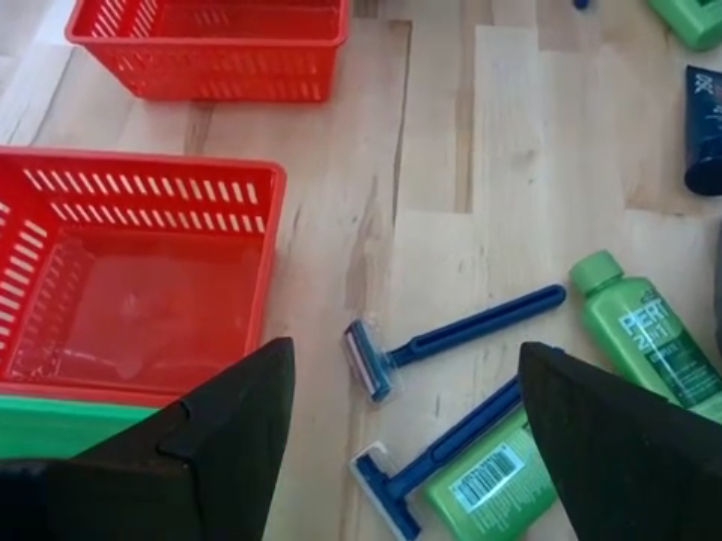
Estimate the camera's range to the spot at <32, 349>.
The spot at <32, 349> sits about 245 mm away.
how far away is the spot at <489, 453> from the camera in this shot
203 mm or so.
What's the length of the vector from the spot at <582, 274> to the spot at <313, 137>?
Approximately 174 mm.
